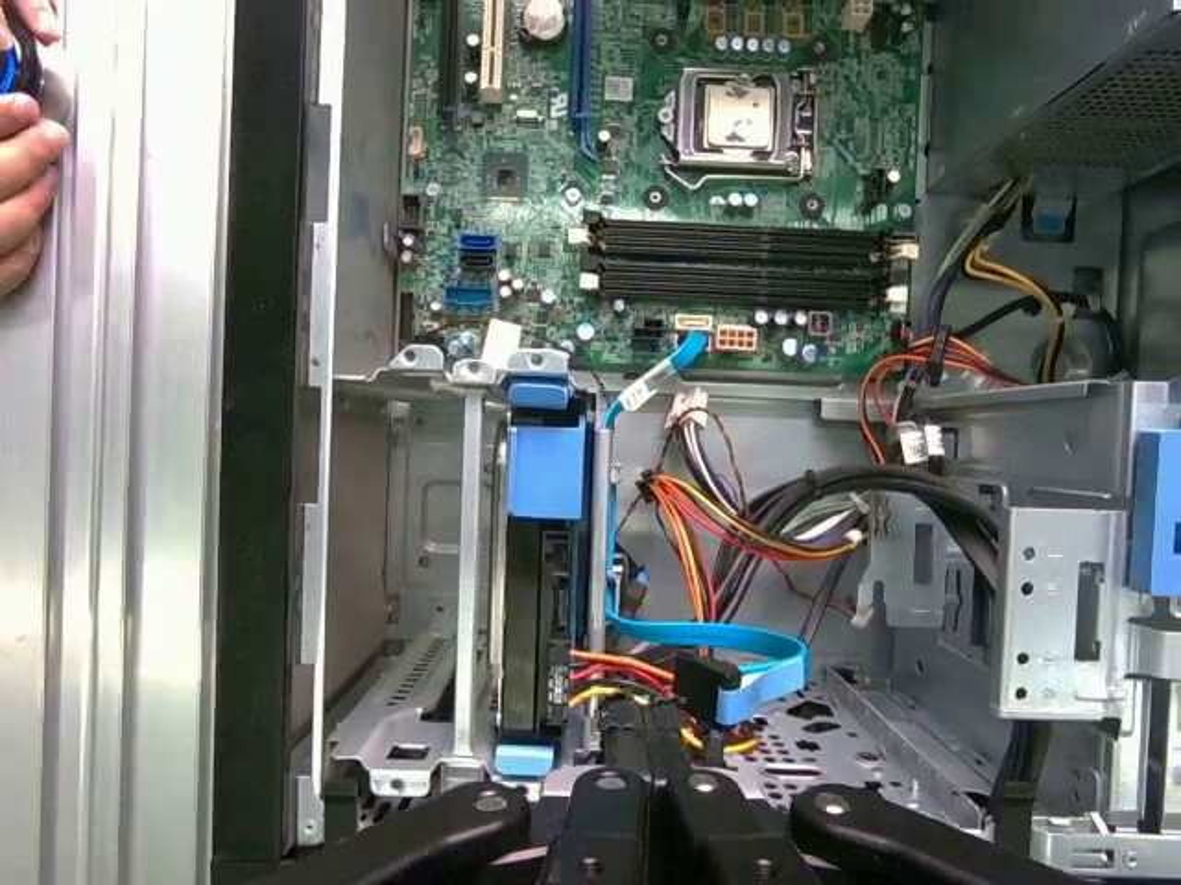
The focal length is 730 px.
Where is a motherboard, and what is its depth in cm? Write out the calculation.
Position in the image: (637, 174)
Edges: (405, 174), (916, 190)
Size in the image = √((916 − 405)² + (190 − 174)²) = 511 px
Real size ≈ 24.8 cm
Depth = focal length × real size / size in the image = 730 × 24.8 / 511 = 35.4 cm
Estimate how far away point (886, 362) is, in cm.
33.2
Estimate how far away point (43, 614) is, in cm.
37.0
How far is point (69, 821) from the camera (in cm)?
37.3
